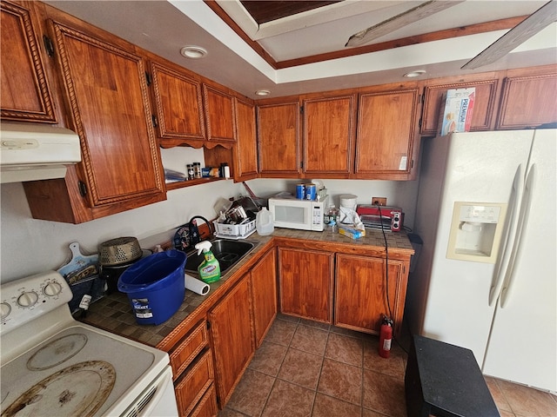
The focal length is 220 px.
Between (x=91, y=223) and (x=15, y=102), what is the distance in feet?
2.29

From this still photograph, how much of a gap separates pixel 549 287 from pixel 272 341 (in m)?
1.93

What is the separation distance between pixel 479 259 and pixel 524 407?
39.9 inches

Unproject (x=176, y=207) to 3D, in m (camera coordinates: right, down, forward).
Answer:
(-0.82, -0.01, 1.76)

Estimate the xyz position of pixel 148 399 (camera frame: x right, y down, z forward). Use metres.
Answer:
(-0.46, 0.68, 0.78)

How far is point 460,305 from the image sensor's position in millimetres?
1479

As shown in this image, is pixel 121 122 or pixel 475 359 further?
pixel 475 359

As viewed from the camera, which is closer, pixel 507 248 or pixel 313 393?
pixel 507 248

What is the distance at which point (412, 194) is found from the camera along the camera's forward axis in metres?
2.08

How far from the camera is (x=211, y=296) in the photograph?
1.21 metres

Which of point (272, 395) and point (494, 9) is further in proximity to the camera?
point (272, 395)

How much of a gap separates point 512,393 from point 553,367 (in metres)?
0.33

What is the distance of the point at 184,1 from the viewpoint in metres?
0.83

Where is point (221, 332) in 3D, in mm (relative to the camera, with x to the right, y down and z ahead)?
(-337, 733, 1298)

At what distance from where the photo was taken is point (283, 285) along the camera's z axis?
2.09m

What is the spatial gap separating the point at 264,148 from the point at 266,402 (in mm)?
2011

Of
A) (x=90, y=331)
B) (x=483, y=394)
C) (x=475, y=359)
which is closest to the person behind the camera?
(x=90, y=331)

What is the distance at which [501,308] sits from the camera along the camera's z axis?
1.39 m

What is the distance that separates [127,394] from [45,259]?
822 millimetres

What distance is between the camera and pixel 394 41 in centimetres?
136

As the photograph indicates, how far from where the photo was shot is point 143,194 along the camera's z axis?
114cm

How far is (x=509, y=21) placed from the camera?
1.18m

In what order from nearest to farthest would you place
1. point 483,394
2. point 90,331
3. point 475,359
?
point 90,331 < point 483,394 < point 475,359
